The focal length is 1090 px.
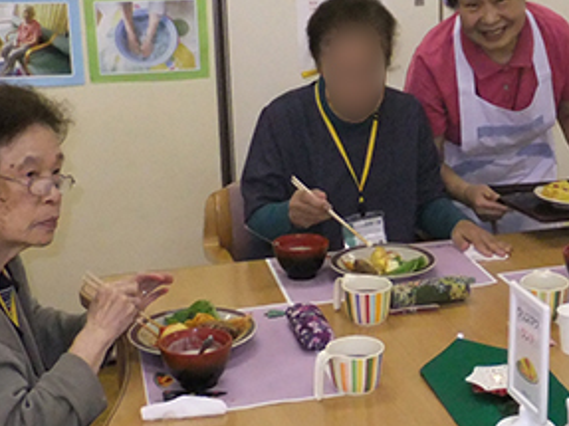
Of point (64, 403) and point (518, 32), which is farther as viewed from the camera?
point (518, 32)

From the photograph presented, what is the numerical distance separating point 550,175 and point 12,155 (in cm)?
186

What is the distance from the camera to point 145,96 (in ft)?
13.3

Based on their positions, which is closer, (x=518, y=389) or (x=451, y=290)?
(x=518, y=389)

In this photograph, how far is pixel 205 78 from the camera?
4.09 meters

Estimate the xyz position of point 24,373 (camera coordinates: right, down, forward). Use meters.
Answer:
(-0.45, 0.28, 1.97)

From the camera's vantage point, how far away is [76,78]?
400 cm

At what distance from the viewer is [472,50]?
3.25m

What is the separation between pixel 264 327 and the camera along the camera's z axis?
7.48 ft

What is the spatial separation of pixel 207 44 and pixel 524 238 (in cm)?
165

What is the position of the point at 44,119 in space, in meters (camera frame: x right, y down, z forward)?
(-0.44, -0.17, 2.17)

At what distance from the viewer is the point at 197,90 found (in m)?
4.09

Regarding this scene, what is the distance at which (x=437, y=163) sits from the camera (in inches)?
122

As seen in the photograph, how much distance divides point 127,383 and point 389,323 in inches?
21.5

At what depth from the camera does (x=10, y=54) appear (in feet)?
12.9

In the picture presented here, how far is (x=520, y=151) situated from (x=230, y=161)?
4.00ft

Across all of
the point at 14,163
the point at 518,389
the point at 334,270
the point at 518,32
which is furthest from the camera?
the point at 518,32

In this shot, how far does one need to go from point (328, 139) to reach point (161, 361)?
103 cm

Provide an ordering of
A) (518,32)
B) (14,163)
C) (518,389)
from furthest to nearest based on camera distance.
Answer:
(518,32) → (14,163) → (518,389)

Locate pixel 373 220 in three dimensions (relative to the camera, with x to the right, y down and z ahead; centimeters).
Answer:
(23, 2, 284)

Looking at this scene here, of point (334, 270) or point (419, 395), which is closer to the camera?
point (419, 395)

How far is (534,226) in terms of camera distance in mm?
3219

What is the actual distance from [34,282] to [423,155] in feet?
5.68
